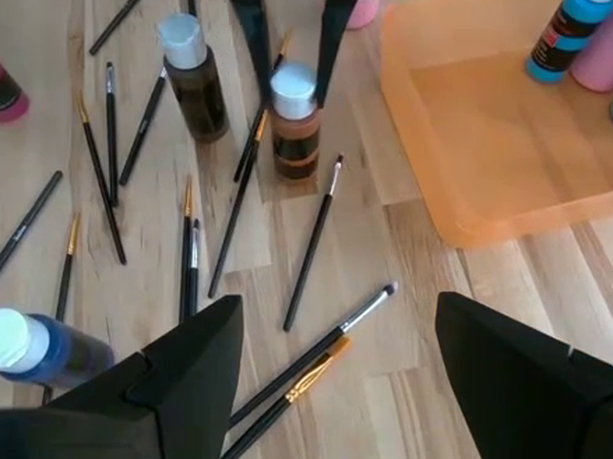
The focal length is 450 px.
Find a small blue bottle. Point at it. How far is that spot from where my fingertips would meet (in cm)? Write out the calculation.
Where the fingertips would meet: at (348, 308), depth ≈ 10.9 cm
Small blue bottle: at (589, 3), depth ≈ 31.7 cm
Forward = object depth - fingertip depth = 31.7 - 10.9 = 20.8 cm
Right of the fingertips ≈ 19.2 cm
Down from the fingertips ≈ -18.1 cm
Distance = √(forward² + right² + down²) = √(20.8² + 19.2² + (-18.1)²) = 33.6 cm
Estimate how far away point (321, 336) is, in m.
0.301
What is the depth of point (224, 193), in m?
0.344
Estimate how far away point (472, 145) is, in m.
0.362
